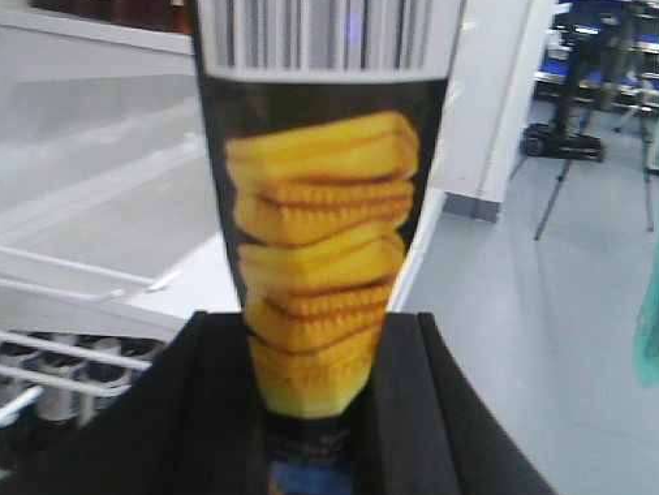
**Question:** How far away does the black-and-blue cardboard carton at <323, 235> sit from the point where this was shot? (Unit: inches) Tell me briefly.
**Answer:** Measured from the camera, the black-and-blue cardboard carton at <323, 235> is 3.0 in away.

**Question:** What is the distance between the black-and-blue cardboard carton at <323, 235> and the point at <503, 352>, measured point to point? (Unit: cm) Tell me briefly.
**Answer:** Straight-line distance, the black-and-blue cardboard carton at <323, 235> to the point at <503, 352>: 222.1 cm.

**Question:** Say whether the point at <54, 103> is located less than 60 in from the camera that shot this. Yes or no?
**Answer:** yes

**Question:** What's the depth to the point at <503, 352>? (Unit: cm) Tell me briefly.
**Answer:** The z-distance from the camera to the point at <503, 352> is 219.3 cm.

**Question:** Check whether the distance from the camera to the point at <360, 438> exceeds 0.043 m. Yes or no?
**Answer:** yes

